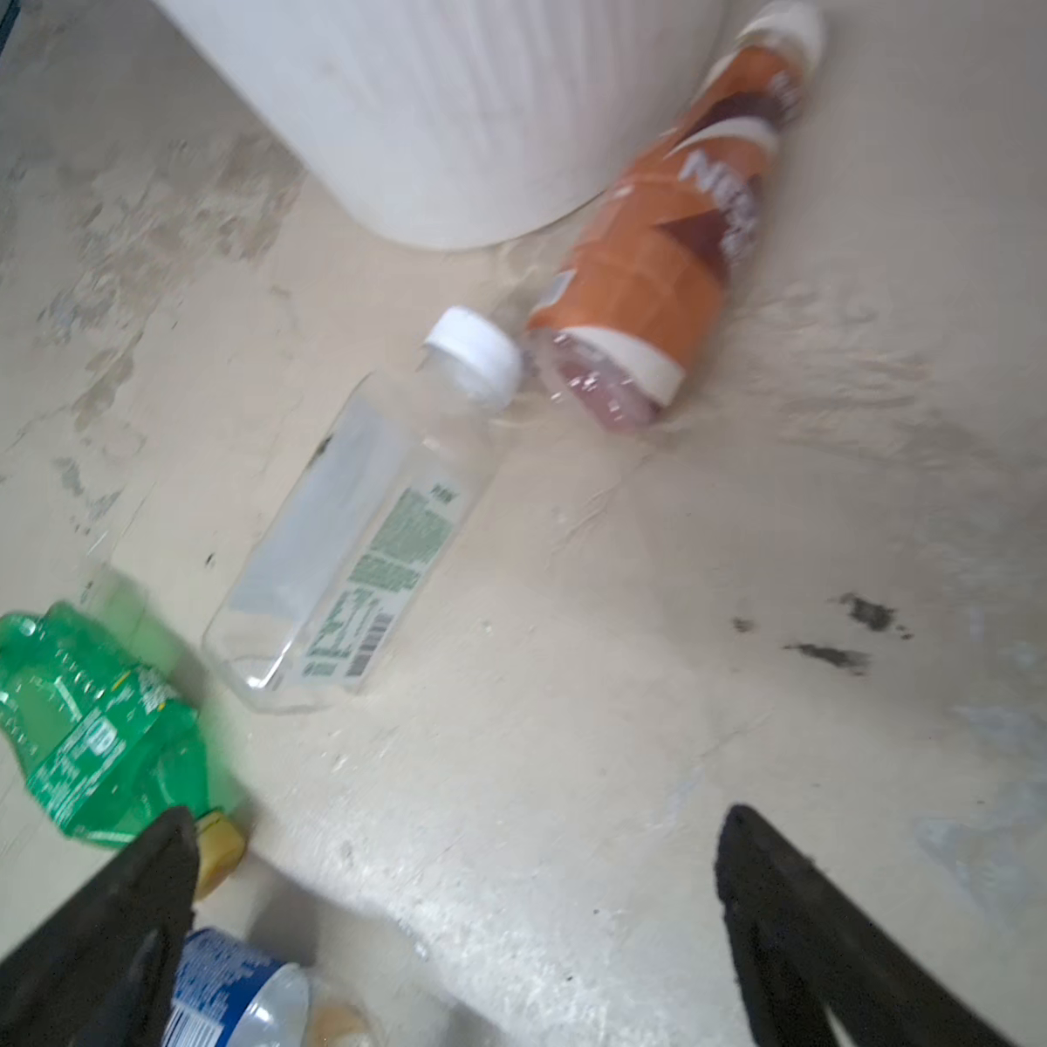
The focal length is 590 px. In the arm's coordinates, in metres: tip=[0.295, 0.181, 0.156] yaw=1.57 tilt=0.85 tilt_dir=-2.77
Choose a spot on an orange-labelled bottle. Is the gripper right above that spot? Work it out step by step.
Orange-labelled bottle: at (621, 321)
Where the gripper would land: (598, 773)
Gap right in the picture ≈ 0.028 m
Gap up in the picture ≈ 0.129 m
Picture right, in the arm's axes = (cos(yaw), sin(yaw)) = (cos(1.57), sin(1.57)) = (0.001, 1.000)
Picture up, in the arm's axes = (-sin(yaw), cos(yaw)) = (-1.000, 0.001)
Move = gap right · picture right + gap up · picture up = 0.028 · (0.001, 1.000) + 0.129 · (-1.000, 0.001) = (-0.129, 0.028) m
New position = tip + move = (0.295, 0.181) + (-0.129, 0.028) = (0.166, 0.209) m
Distance to move = √((-0.129)² + 0.028²) = 0.132 m
Lined up (within 0.02 m)? 0.132 ≥ 0.02, so no
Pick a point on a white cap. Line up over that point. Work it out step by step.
White cap: at (464, 336)
Where the gripper would land: (598, 773)
Gap right in the picture ≈ -0.028 m
Gap up in the picture ≈ 0.145 m
Picture right, in the arm's axes = (cos(yaw), sin(yaw)) = (cos(1.57), sin(1.57)) = (0.001, 1.000)
Picture up, in the arm's axes = (-sin(yaw), cos(yaw)) = (-1.000, 0.001)
Move = gap right · picture right + gap up · picture up = -0.028 · (0.001, 1.000) + 0.145 · (-1.000, 0.001) = (-0.145, -0.028) m
New position = tip + move = (0.295, 0.181) + (-0.145, -0.028) = (0.150, 0.153) m
Distance to move = √((-0.145)² + (-0.028)²) = 0.148 m
Lined up before the move (within 0.02 m)? 0.148 ≥ 0.02, so no
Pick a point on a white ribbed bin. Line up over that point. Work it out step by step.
White ribbed bin: at (464, 114)
Where the gripper would land: (598, 773)
Gap right in the picture ≈ -0.017 m
Gap up in the picture ≈ 0.210 m
Picture right, in the arm's axes = (cos(yaw), sin(yaw)) = (cos(1.57), sin(1.57)) = (0.001, 1.000)
Picture up, in the arm's axes = (-sin(yaw), cos(yaw)) = (-1.000, 0.001)
Move = gap right · picture right + gap up · picture up = -0.017 · (0.001, 1.000) + 0.210 · (-1.000, 0.001) = (-0.210, -0.017) m
New position = tip + move = (0.295, 0.181) + (-0.210, -0.017) = (0.085, 0.164) m
Distance to move = √((-0.210)² + (-0.017)²) = 0.211 m
Lined up before the move (within 0.02 m)? 0.211 ≥ 0.02, so no
